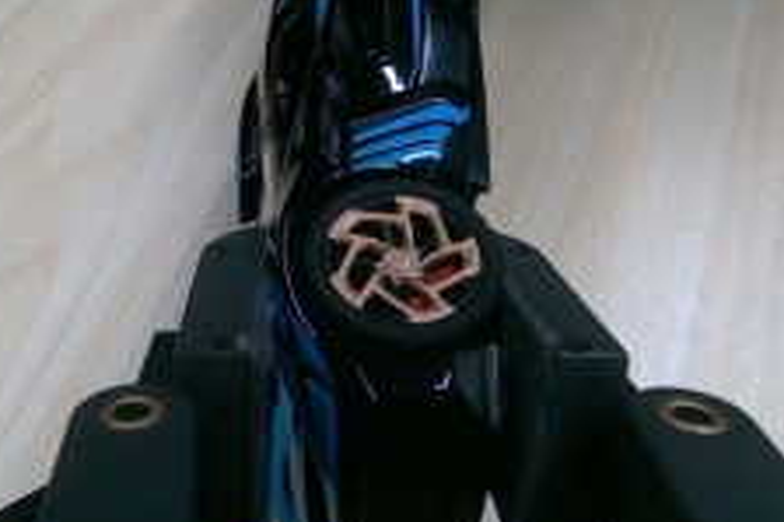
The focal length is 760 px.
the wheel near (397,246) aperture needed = 21 millimeters.
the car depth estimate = 87 millimeters.
